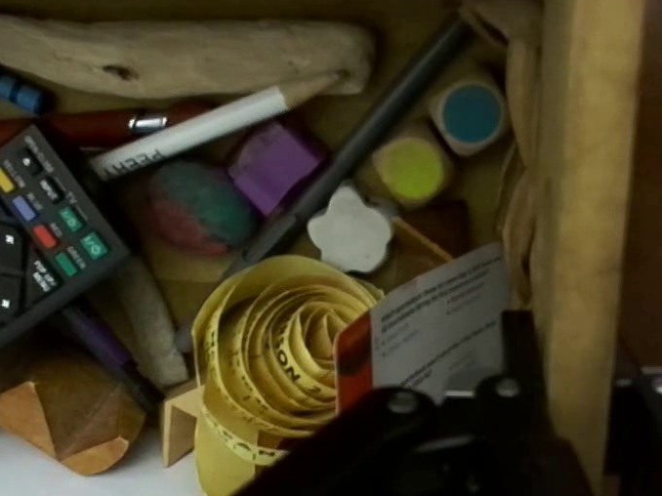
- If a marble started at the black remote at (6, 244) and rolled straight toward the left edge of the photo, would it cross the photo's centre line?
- No
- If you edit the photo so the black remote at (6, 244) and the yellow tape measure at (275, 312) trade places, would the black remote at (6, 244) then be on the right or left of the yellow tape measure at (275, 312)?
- Right
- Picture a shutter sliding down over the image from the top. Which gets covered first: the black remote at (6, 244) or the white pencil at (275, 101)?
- The white pencil
